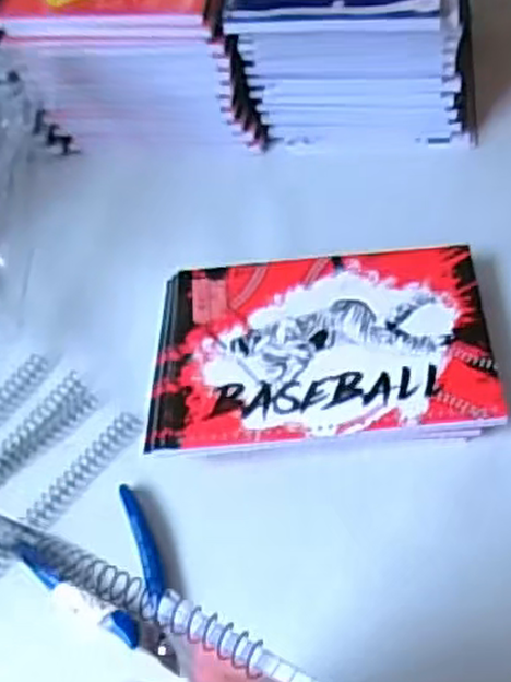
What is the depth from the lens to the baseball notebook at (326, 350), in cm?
51.3
